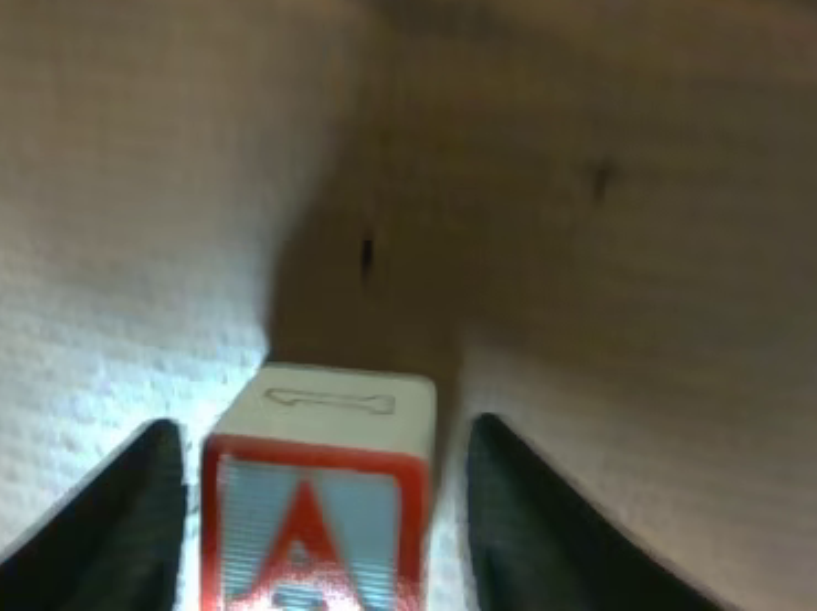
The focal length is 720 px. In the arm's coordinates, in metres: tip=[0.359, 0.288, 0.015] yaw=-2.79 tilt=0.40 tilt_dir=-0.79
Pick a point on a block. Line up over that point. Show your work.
Block: pixel (314, 486)
Spot straight below the gripper: (314, 473)
Gap right in the picture ≈ 0.003 m
Gap up in the picture ≈ 0.005 m
Picture right, in the arm's axes = (cos(yaw), sin(yaw)) = (cos(-2.79), sin(-2.79)) = (-0.939, -0.344)
Picture up, in the arm's axes = (-sin(yaw), cos(yaw)) = (0.344, -0.939)
Move = gap right × picture right + gap up × picture up = 0.003 × (-0.939, -0.344) + 0.005 × (0.344, -0.939) = (-0.001, -0.006) m
Target = tip + move = (0.359, 0.288) + (-0.001, -0.006) = (0.358, 0.282) m
Length of the move = √((-0.001)² + (-0.006)²) = 0.006 m
Already lined up (within 0.02 m)? 0.006 < 0.02, so yes
